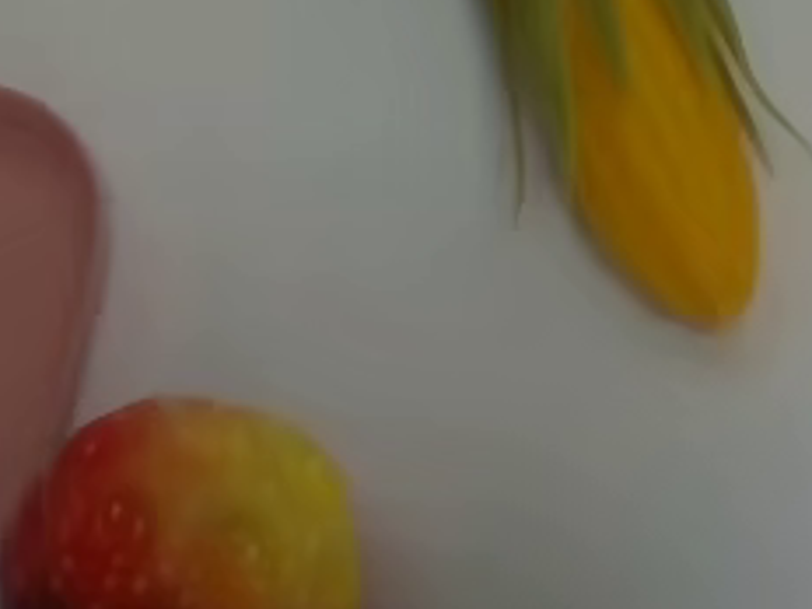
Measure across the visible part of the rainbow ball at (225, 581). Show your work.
Real size ~ 6.1 cm
Edge pixels: (1, 581), (358, 581)
Size in pixels = 358 - 1 = 357 px
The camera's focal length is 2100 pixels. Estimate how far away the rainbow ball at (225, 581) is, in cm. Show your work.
Depth = focal length * real size / size in pixels = 2100 * 6.1 / 357 = 35.9 cm
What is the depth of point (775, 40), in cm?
44.4
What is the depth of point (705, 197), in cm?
40.0
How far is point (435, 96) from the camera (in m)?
0.456
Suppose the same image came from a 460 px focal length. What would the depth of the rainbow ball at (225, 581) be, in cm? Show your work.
Depth = focal length * real size / size in pixels = 460 * 6.1 / 357 = 7.9 cm
